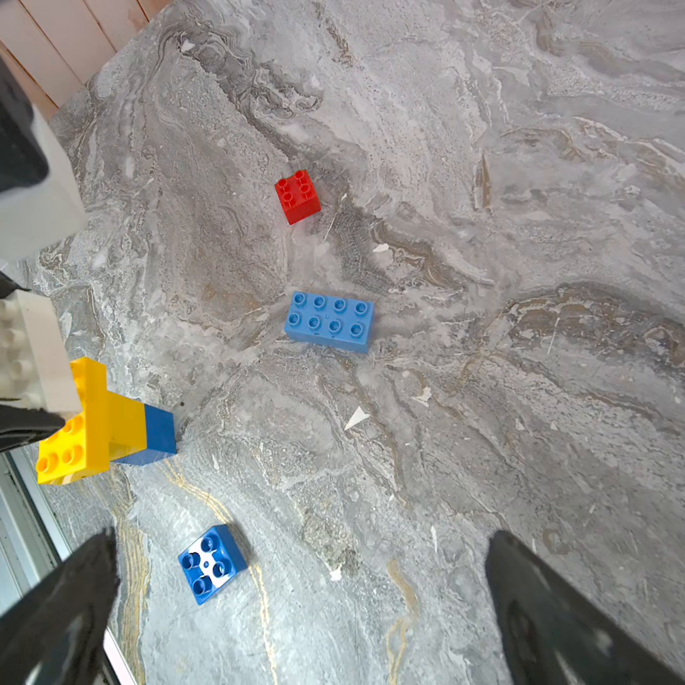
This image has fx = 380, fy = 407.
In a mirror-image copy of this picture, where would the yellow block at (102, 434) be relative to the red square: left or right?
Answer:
right
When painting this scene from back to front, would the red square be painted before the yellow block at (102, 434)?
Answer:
yes
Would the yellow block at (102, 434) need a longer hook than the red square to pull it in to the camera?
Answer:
no
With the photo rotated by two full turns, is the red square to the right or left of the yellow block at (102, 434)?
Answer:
right
